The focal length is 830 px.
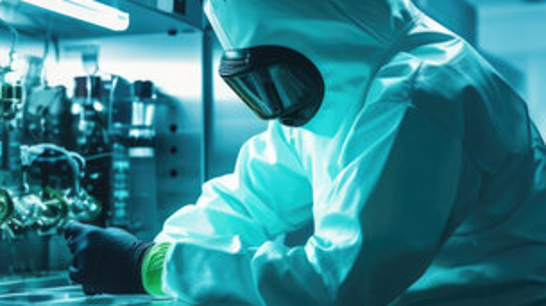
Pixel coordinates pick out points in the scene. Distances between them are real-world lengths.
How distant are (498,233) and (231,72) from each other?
1.77ft

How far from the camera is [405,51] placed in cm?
142

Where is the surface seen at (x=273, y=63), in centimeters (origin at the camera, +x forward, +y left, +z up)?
(135, 0, 14)

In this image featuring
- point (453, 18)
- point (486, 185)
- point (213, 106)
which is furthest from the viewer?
point (453, 18)

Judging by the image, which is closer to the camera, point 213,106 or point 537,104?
point 213,106

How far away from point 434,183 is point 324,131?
0.28 metres

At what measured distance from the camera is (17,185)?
1.74 metres

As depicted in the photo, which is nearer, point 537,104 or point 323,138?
point 323,138

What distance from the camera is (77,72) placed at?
1984mm

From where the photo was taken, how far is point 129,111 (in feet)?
6.25

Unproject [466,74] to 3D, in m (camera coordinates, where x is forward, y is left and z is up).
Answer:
(1.36, -0.32, 0.13)

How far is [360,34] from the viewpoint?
54.1 inches

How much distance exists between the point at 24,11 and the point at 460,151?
3.44 ft

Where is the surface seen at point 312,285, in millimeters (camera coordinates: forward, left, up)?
(1187, -57, -191)

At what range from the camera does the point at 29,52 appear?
189 centimetres

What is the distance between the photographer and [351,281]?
118 cm

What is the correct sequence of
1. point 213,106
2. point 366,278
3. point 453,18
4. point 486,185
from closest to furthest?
point 366,278 → point 486,185 → point 213,106 → point 453,18

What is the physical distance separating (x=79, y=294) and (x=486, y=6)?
142 inches

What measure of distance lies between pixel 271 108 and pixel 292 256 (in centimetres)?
29

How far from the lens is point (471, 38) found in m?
4.30

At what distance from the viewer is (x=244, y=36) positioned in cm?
142

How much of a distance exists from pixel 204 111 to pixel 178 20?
216 mm
